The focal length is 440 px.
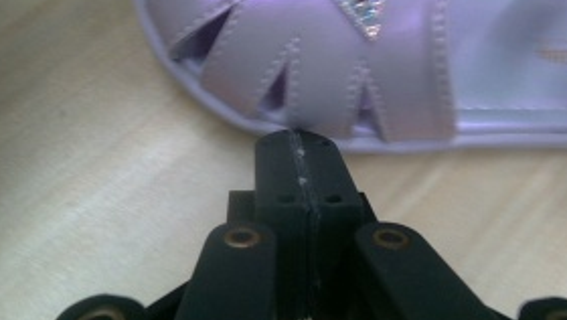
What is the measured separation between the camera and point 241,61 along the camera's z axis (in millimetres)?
95

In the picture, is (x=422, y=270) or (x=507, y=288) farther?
(x=507, y=288)

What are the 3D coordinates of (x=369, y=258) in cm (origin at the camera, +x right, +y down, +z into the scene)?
(1.3, 1.5, 6.7)

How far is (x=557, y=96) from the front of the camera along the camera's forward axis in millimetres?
125

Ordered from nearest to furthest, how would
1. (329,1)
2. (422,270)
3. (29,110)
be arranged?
(422,270), (329,1), (29,110)

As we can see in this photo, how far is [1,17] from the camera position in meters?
0.118

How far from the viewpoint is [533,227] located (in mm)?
128

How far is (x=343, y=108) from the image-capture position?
0.099m

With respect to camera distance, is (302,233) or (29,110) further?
(29,110)

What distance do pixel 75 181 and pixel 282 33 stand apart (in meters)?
0.065

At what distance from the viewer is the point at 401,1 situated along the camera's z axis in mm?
89

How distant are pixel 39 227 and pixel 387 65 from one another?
9.1 centimetres

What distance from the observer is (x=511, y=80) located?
124 millimetres

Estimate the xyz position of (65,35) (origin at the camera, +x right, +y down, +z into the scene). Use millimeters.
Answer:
(-63, -36, 120)

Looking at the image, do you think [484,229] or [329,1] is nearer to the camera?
[329,1]

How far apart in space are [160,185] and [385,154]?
63 millimetres

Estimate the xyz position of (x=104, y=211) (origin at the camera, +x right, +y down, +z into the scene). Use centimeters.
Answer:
(-4.6, 1.3, 11.0)

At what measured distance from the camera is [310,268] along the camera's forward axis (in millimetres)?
77

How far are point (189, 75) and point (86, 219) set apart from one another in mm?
45

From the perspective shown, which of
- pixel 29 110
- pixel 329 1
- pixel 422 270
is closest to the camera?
pixel 422 270

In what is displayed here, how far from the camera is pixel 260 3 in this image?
90 mm

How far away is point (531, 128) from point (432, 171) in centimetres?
2.8

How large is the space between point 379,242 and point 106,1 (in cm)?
10.6
